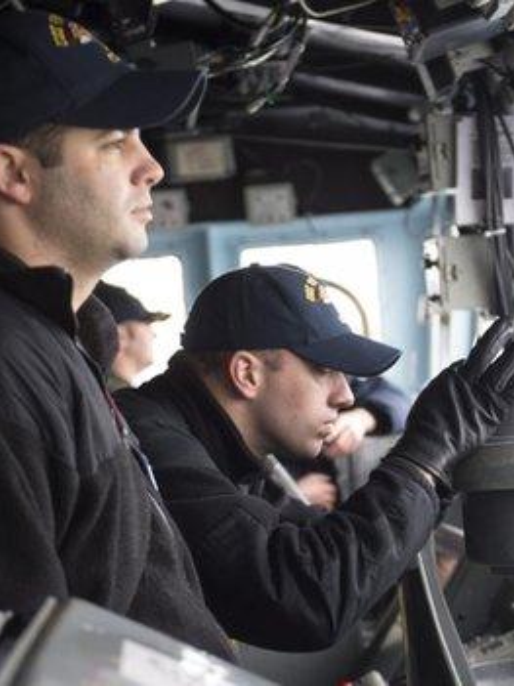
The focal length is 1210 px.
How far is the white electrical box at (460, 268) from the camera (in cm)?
412.1
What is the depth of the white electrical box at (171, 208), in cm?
638.5
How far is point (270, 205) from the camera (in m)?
6.438
